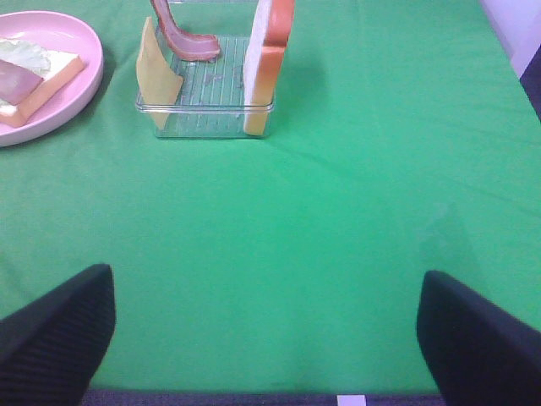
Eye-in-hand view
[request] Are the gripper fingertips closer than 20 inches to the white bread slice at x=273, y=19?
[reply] yes
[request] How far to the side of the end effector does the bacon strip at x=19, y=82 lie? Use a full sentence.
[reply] The left/right gap between the gripper fingers and the bacon strip at x=19, y=82 measures 9.8 inches left.
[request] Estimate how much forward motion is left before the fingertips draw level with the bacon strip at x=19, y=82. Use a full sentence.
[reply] Along the tool axis, the bacon strip at x=19, y=82 sits beyond the tool tip by 13.7 inches.
